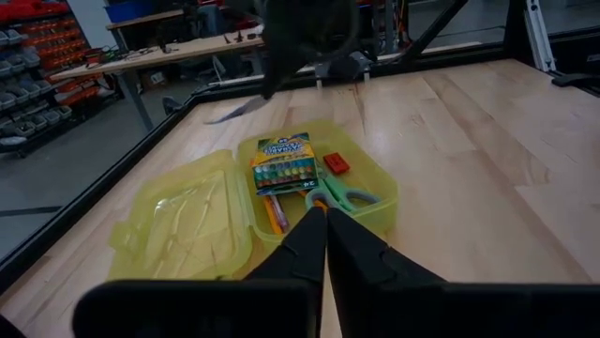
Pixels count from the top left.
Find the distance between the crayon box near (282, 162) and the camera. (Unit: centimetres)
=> About 35.1 cm.
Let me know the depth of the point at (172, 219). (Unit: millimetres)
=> It's roughly 364 mm from the lens.
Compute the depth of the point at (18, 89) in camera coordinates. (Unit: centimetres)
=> Its depth is about 374.2 cm.
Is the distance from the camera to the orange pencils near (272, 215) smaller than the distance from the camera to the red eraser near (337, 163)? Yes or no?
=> Yes
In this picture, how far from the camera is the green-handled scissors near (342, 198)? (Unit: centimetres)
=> 31.7 cm or so.
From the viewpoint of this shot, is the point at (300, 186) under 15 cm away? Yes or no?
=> No
